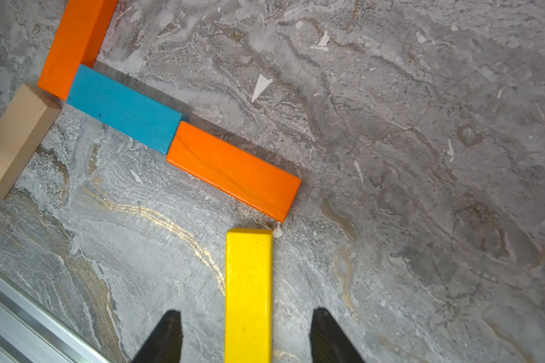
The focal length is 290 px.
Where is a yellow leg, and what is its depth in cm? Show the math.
Pixel: (249, 265)
Edge pixels: (225, 308), (272, 308)
Apparent span = 272 - 225 = 47 px
True span ~ 3.1 cm
Distance from the camera = focal length * true span / apparent span = 290 * 3.1 / 47 = 19.1 cm
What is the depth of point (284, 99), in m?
0.202
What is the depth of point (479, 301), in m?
0.176
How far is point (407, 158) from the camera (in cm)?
18.6
